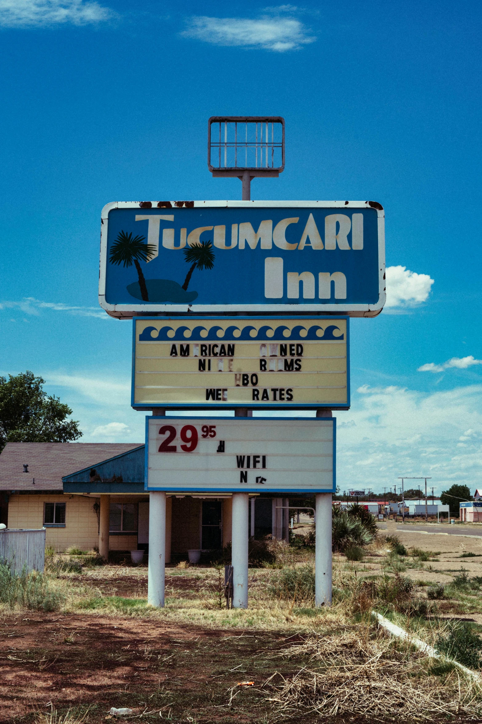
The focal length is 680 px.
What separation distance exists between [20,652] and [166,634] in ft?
7.58

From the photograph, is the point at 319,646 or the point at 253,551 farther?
the point at 253,551

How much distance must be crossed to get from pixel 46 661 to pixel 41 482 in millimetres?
21182

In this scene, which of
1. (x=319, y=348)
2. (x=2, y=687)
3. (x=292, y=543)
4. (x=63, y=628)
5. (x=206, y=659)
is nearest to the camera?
(x=2, y=687)

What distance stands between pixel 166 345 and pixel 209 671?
6.79 meters

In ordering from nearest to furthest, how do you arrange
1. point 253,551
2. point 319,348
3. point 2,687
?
1. point 2,687
2. point 319,348
3. point 253,551

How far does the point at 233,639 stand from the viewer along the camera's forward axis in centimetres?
971

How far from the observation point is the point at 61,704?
6.41 m

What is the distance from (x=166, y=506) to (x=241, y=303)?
15341 mm

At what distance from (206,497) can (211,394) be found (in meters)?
14.9

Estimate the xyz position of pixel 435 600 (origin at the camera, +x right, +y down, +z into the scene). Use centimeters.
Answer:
(453, 555, 1585)

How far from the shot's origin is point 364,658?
7.98 m

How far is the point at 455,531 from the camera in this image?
62938 mm

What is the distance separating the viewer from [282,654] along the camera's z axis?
8.56m

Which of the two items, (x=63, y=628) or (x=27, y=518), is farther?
(x=27, y=518)

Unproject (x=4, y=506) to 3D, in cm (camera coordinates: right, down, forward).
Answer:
(-1147, 702, 3306)

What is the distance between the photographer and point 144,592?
1605cm

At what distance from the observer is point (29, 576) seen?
42.3 ft

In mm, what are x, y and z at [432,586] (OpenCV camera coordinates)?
(4817, 5640, 17109)

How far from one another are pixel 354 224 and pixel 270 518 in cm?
2114

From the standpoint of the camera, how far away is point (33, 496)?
2833 centimetres

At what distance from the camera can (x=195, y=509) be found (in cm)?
2794

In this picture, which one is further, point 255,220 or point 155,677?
point 255,220
